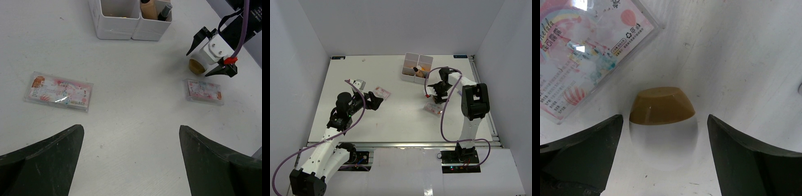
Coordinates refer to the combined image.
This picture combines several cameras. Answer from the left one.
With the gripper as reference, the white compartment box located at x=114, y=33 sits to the left.
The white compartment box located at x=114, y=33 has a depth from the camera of forty-four centimetres.
